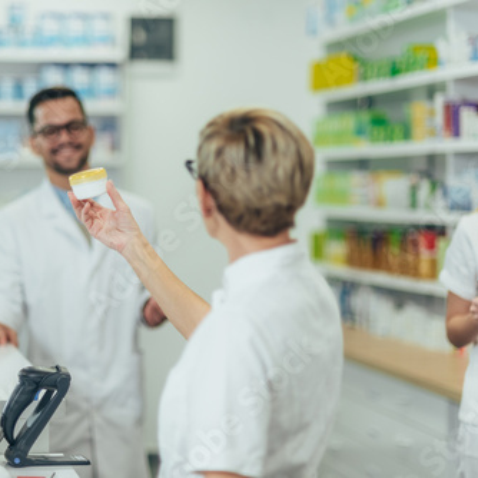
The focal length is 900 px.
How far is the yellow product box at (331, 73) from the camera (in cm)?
563.1
